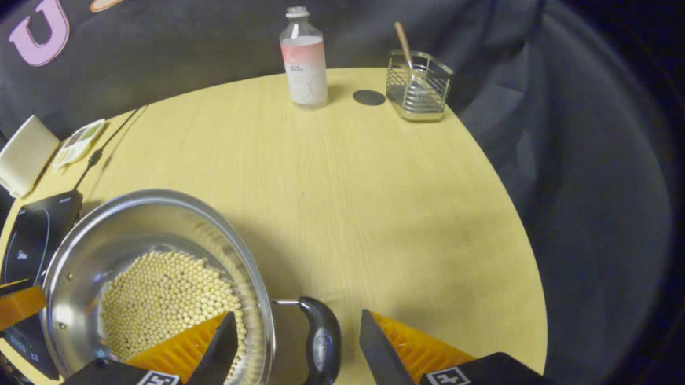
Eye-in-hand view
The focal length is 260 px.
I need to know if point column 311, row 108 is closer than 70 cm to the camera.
Yes
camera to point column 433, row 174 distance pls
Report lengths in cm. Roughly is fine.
~31 cm
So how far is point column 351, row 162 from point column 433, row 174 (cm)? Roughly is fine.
~11 cm
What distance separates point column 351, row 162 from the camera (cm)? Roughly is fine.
~32 cm
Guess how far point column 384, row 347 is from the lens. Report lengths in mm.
~100 mm
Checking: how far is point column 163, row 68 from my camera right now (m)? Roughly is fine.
~0.37 m
